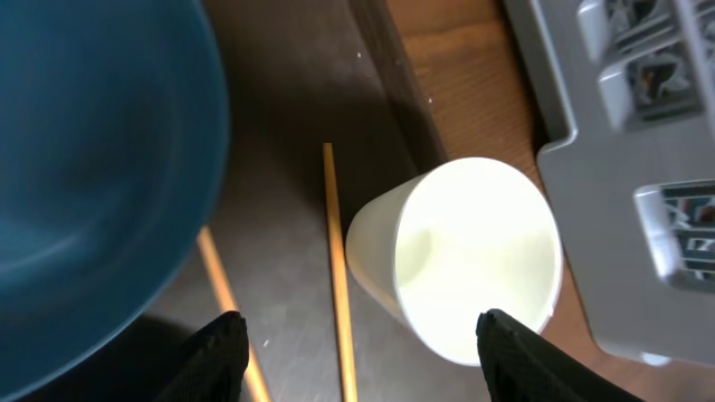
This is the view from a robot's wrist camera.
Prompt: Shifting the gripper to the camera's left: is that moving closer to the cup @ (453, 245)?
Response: No.

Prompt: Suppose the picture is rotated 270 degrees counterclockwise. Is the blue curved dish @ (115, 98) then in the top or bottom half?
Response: Top.

